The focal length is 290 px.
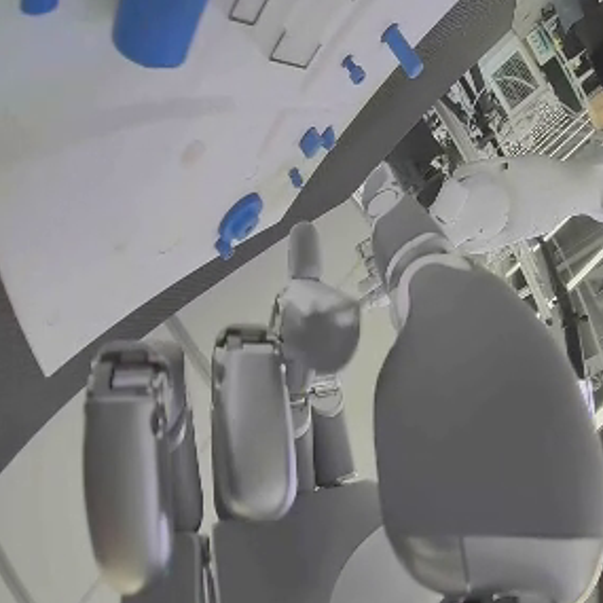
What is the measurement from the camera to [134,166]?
0.159m

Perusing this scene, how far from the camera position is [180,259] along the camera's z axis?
1.068 feet

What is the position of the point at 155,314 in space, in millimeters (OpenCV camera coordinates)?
(-212, 13, 391)

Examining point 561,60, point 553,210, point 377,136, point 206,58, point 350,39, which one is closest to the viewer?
point 206,58

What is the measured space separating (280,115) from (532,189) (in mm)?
358

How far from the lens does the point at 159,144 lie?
0.534 ft

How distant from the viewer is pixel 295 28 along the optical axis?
0.139 m

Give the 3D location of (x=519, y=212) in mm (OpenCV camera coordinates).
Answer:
(310, -109, 325)

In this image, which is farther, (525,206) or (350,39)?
(525,206)

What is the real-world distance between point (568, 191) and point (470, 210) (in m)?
0.180

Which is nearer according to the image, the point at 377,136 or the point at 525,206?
the point at 525,206

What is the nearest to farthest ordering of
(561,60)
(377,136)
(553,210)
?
(553,210) → (377,136) → (561,60)

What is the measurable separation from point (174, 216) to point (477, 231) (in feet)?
1.218

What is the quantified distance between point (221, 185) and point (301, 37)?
0.471ft

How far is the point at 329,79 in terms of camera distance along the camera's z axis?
23.2 centimetres

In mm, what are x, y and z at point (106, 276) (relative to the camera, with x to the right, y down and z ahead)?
(-170, -19, 222)

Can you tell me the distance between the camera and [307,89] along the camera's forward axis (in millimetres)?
227

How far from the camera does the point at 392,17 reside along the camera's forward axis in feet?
0.652

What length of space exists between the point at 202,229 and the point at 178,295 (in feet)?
0.445

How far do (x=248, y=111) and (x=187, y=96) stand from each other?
0.063 metres

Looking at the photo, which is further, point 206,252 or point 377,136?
point 377,136

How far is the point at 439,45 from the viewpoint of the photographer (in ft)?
1.030

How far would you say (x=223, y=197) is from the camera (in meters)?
0.290
